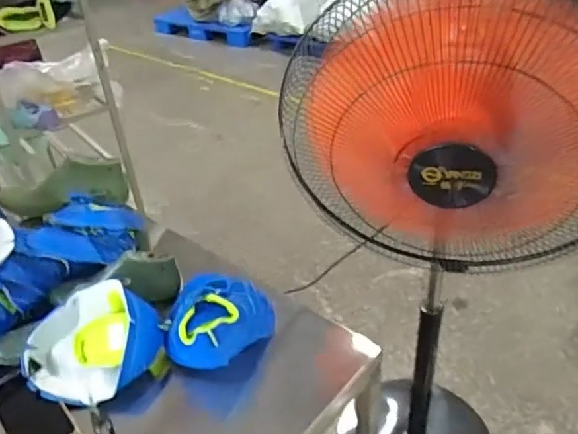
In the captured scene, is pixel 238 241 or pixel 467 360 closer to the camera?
pixel 467 360

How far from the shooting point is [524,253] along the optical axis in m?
0.841

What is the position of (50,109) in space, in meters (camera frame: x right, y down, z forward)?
(-0.647, -0.292, 1.411)

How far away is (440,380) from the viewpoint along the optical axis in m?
1.668

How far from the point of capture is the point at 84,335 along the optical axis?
77.2 centimetres

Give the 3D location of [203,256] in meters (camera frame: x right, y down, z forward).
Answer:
(-0.169, 0.077, 1.023)

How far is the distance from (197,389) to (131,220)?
363 millimetres

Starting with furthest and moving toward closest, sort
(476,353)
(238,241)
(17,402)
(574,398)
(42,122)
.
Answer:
(238,241), (476,353), (574,398), (42,122), (17,402)

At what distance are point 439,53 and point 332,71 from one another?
0.528 feet

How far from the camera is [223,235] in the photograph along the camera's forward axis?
2.321m

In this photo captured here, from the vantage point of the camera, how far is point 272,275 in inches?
84.06

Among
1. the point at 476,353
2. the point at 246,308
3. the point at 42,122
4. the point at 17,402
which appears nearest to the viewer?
the point at 246,308

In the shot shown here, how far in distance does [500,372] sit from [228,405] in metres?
1.208

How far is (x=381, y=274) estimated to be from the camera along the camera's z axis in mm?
2010

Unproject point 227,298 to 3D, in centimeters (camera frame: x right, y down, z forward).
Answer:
(-8.7, 11.4, 73.3)

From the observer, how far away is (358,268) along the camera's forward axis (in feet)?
6.690

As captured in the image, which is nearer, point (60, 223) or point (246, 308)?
point (246, 308)

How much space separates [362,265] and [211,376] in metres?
1.326

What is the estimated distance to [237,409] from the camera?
766mm

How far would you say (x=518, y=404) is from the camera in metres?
1.535

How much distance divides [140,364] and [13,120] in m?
0.999

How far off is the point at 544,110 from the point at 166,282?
0.626m
